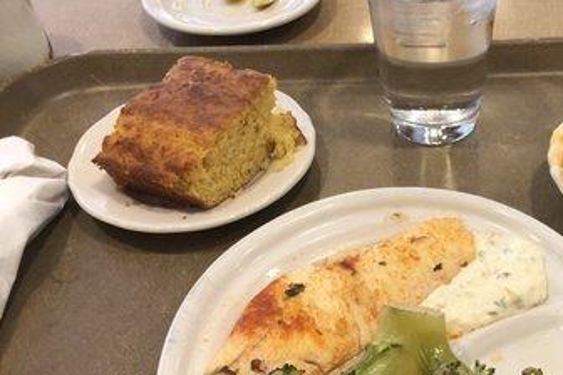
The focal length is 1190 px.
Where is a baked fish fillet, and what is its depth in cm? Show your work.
Location: (342, 302)
Edges: (208, 372), (470, 231)
Apparent span = √((470 − 208)² + (372 − 231)²) = 298 px
Actual span ≈ 15.7 cm
Depth = focal length × actual span ÷ apparent span = 1190 × 15.7 ÷ 298 = 62.7 cm
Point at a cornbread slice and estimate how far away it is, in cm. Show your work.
Location: (198, 134)
Edges: (96, 163), (290, 114)
Apparent span = √((290 − 96)² + (163 − 114)²) = 200 px
Actual span ≈ 11.5 cm
Depth = focal length × actual span ÷ apparent span = 1190 × 11.5 ÷ 200 = 68.4 cm
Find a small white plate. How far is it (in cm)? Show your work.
Location: (180, 218)
Edges: (72, 195), (305, 173)
Apparent span = √((305 − 72)² + (195 − 173)²) = 234 px
Actual span ≈ 13.6 cm
Depth = focal length × actual span ÷ apparent span = 1190 × 13.6 ÷ 234 = 69.2 cm
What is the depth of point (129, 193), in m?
0.696
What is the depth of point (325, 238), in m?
0.676
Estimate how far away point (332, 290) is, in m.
0.632
